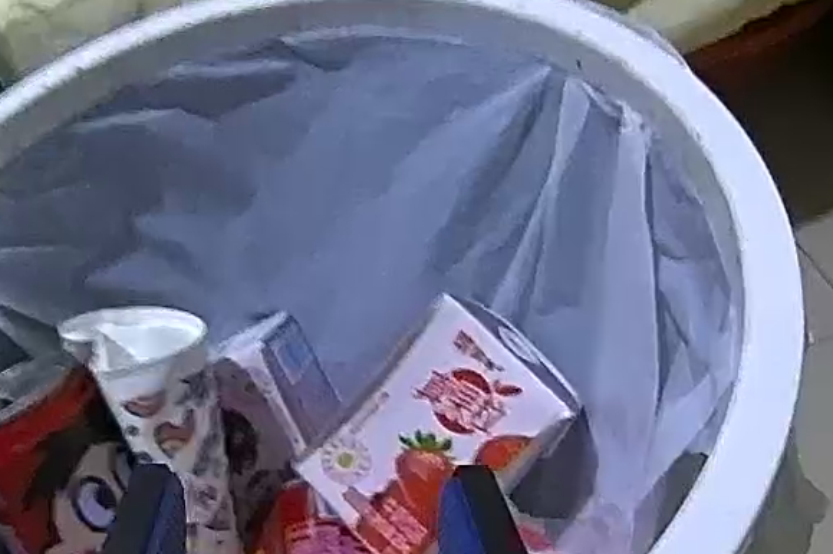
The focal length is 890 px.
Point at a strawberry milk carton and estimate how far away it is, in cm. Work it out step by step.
Position in the image: (470, 388)
Edges: (350, 528), (524, 339)
Apparent span = √((524 - 350)² + (528 - 339)²) = 257 px
Actual span ≈ 7.6 cm
Distance from the camera = focal length × actual span / apparent span = 890 × 7.6 / 257 = 26.3 cm
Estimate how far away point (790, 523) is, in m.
0.206
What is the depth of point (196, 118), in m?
0.292
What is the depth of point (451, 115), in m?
0.264
